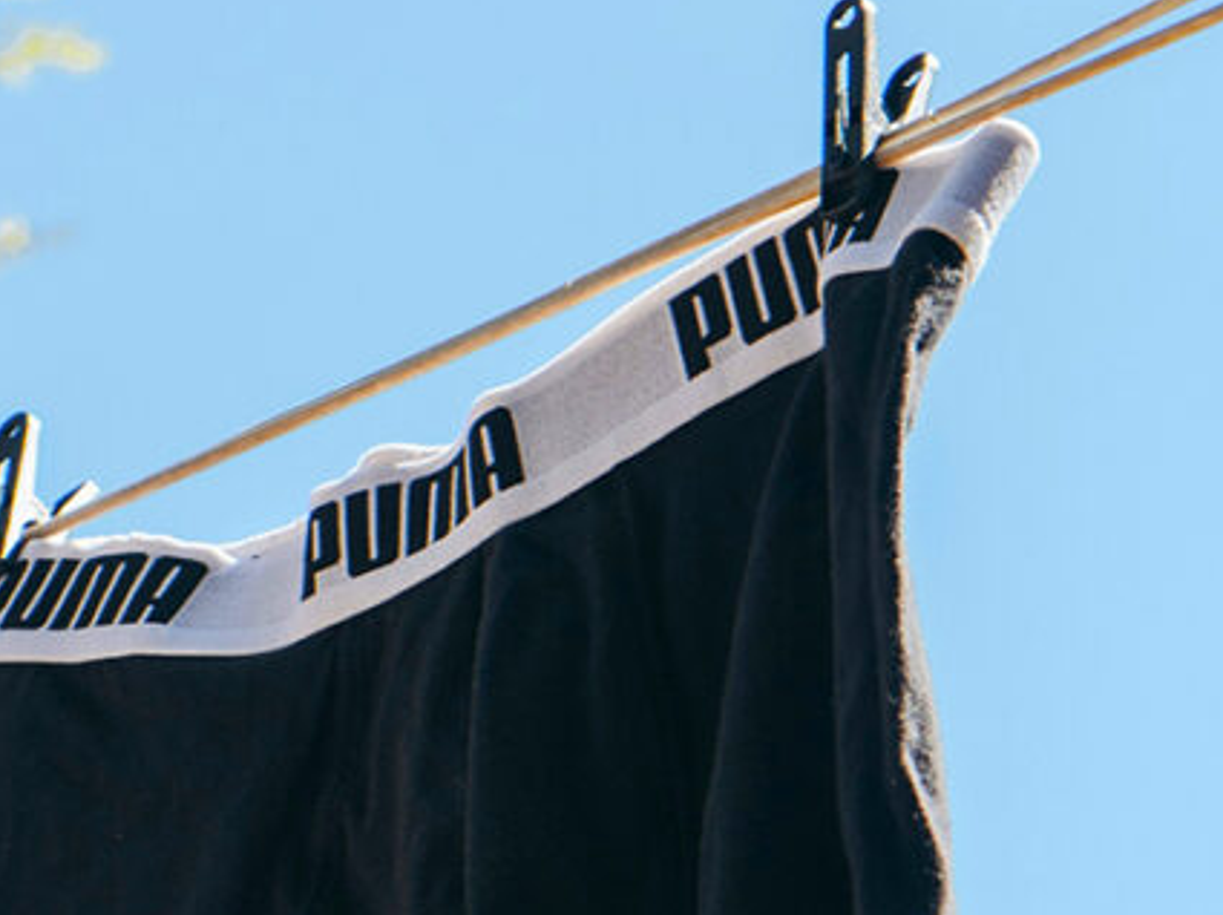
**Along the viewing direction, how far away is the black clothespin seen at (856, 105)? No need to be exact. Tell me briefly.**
Approximately 1.2 meters.

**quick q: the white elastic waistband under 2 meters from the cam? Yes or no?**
yes

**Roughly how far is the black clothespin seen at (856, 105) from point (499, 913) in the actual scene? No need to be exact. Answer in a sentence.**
It's about 0.2 meters.

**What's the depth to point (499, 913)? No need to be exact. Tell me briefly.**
About 1.2 meters from the camera.

